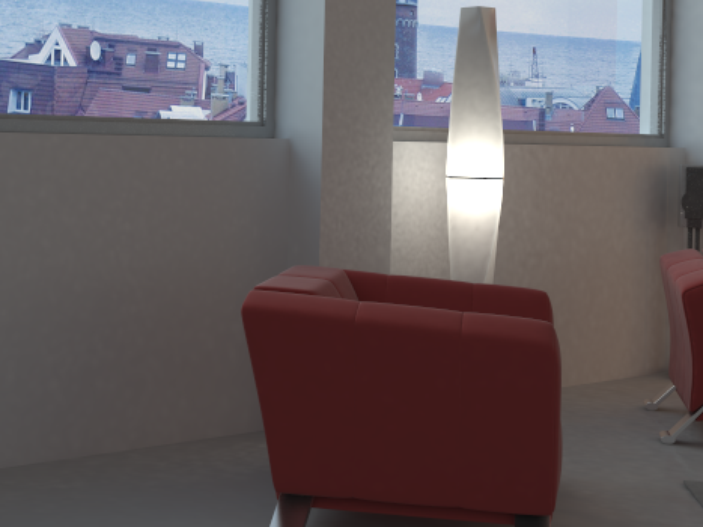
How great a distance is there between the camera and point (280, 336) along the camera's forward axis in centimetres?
399

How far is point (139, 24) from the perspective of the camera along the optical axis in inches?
202

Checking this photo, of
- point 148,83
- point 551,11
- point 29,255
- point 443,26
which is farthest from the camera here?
point 551,11

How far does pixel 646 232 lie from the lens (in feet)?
23.8

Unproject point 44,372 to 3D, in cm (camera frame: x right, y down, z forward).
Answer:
(-112, 40, 483)

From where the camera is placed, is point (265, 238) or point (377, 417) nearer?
point (377, 417)

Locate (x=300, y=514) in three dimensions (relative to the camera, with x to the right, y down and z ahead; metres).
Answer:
(-0.16, 0.74, 4.04)

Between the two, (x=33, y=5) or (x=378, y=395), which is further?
(x=33, y=5)

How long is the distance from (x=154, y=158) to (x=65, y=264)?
1.81 ft

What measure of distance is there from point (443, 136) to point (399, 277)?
155 centimetres

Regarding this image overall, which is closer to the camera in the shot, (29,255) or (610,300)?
(29,255)

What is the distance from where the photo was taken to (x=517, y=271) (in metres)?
6.57

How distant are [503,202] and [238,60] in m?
1.63

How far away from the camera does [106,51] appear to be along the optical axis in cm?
504

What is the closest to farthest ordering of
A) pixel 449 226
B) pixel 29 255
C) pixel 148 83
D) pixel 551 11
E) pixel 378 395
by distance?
pixel 378 395, pixel 29 255, pixel 148 83, pixel 449 226, pixel 551 11

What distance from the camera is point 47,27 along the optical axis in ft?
15.9

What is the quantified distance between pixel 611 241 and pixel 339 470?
339 centimetres

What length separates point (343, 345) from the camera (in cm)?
397

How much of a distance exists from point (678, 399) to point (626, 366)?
58cm

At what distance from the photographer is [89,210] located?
490 cm

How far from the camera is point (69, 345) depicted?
193 inches

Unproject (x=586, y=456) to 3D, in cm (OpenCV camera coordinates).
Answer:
(89, 73, 536)

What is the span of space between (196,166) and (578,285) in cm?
246
